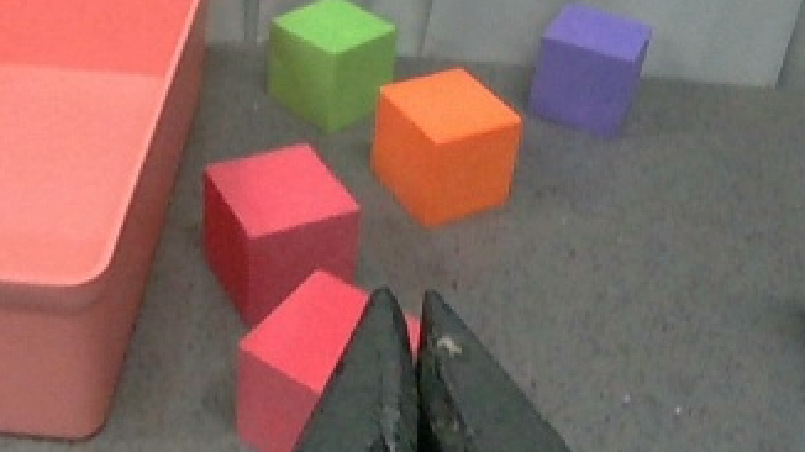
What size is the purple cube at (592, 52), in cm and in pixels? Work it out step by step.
True size ≈ 7.9 cm
Endpoints: (570, 124), (605, 13)
Size in pixels = √((605 − 570)² + (124 − 13)²) = 116 px
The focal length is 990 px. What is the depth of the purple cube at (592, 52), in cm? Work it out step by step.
Depth = focal length × true size / size in pixels = 990 × 7.9 / 116 = 67.4 cm
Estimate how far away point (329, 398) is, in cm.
7.9
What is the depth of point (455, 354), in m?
0.086
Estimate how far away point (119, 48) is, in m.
0.682
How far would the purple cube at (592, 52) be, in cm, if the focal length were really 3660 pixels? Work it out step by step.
Depth = focal length × true size / size in pixels = 3660 × 7.9 / 116 = 249.3 cm
